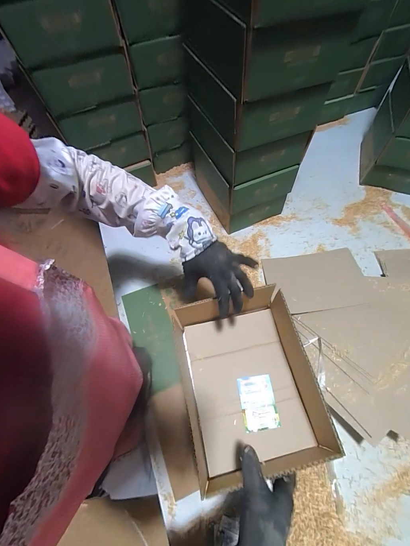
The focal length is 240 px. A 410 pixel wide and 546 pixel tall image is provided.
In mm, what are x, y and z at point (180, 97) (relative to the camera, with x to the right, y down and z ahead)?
(-61, -462, 650)

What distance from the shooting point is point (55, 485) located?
0.643 ft

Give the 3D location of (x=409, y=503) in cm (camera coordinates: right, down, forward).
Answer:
(38.0, 42.8, 40.9)

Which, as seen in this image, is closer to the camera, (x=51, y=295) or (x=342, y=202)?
(x=51, y=295)

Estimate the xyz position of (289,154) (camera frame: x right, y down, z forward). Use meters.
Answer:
(0.197, -0.272, 0.550)

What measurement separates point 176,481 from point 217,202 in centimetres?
64.9

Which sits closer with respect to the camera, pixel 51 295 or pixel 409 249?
pixel 51 295

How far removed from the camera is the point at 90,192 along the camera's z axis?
354 mm

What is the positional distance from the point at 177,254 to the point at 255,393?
0.418m

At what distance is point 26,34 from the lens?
1.579 feet

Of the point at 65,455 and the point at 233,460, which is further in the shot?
the point at 233,460

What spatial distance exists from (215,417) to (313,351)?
0.870ft

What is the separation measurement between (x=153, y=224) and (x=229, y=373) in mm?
295

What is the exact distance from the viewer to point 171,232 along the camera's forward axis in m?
0.351

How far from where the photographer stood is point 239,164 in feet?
1.679

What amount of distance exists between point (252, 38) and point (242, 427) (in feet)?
1.928

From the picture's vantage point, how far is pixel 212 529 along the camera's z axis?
39.9 cm

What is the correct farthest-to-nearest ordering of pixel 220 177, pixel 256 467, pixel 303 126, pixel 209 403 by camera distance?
pixel 220 177 → pixel 303 126 → pixel 209 403 → pixel 256 467

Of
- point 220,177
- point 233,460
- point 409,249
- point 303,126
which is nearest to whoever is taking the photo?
point 233,460

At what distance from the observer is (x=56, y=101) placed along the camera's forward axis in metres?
0.570

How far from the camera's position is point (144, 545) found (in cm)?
91.5

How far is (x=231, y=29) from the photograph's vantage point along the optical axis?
382 mm

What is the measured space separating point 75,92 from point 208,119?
1.007 feet
